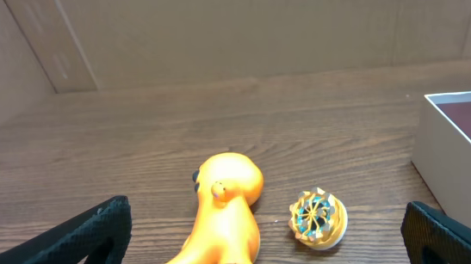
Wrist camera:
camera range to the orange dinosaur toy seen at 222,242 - 0.20 m
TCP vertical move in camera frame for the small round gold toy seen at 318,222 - Down
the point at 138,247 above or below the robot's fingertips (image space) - Below
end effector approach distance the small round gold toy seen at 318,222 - 0.11 m
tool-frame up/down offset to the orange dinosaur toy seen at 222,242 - Down 0.10 m
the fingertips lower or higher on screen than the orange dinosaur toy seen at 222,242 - Higher
